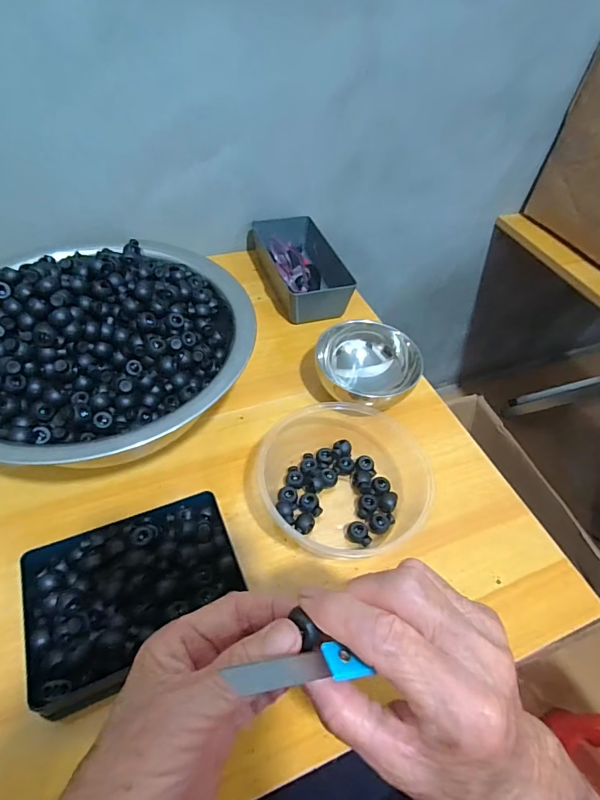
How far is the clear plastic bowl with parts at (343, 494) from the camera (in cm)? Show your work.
Edges: (250, 480), (432, 480)
Actual size ≈ 16.5 cm
Apparent size = 432 − 250 = 182 px
Focal length ≈ 440 px
Depth = focal length × actual size / apparent size = 440 × 16.5 / 182 = 39.9 cm
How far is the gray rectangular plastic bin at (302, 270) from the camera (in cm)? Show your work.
Edges: (277, 218), (329, 319)
Actual size ≈ 15.4 cm
Apparent size = √((329 − 277)² + (319 − 218)²) = 114 px
Depth = focal length × actual size / apparent size = 440 × 15.4 / 114 = 59.4 cm
